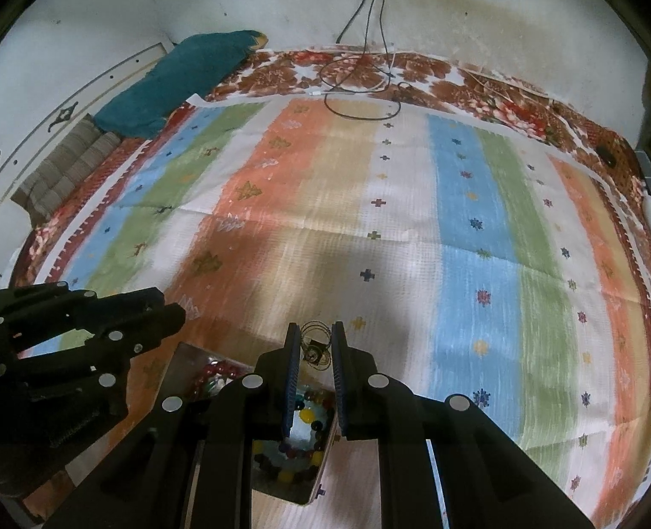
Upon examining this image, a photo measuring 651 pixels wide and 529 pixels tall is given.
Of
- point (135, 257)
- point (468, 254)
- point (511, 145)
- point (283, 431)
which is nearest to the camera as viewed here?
point (283, 431)

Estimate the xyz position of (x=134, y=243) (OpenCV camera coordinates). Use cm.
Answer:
(-29.7, -3.5, 33.0)

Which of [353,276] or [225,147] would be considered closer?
[353,276]

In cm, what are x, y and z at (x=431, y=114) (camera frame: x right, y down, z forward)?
(24.5, -34.5, 49.8)

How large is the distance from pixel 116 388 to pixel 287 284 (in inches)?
8.97

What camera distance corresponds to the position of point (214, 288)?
0.924 feet

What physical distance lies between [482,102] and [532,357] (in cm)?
68.5

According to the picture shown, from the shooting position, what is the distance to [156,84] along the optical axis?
1.751 ft

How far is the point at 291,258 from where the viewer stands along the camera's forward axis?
0.997 feet

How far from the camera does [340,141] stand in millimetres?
431

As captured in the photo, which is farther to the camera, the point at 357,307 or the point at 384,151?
the point at 384,151

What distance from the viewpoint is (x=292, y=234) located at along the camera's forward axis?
323mm

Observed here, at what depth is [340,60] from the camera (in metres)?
0.654

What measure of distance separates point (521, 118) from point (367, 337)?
2.504 feet

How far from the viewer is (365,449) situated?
0.186 meters

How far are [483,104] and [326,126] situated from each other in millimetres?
484

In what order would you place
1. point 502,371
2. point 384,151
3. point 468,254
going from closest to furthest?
point 502,371 → point 468,254 → point 384,151

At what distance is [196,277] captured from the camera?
28.9cm

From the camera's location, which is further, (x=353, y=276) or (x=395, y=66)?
(x=395, y=66)

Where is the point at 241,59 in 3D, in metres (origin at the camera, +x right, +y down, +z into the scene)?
(-0.294, -0.734, 0.689)

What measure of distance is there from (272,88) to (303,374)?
71.6 centimetres

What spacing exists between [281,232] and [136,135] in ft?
2.090

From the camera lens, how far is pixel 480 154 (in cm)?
41.6
